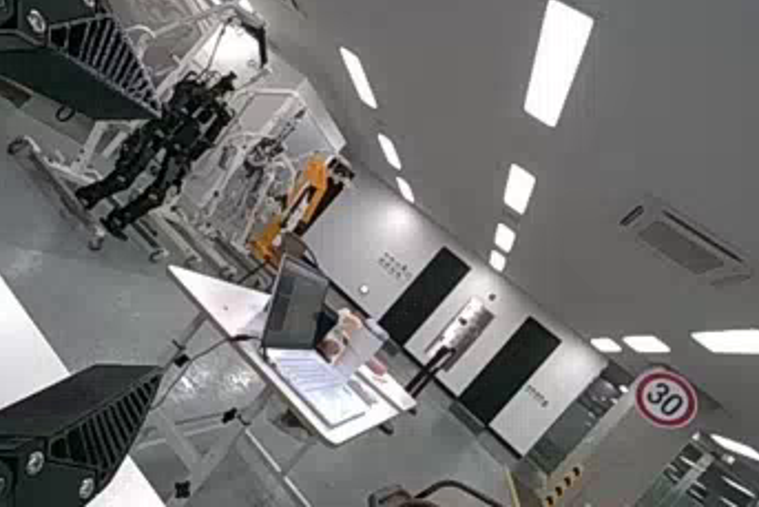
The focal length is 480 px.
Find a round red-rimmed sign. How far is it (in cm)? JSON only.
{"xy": [664, 395], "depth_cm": 398.5}
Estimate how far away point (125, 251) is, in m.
3.260
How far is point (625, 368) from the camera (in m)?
8.479
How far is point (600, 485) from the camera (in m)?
6.601
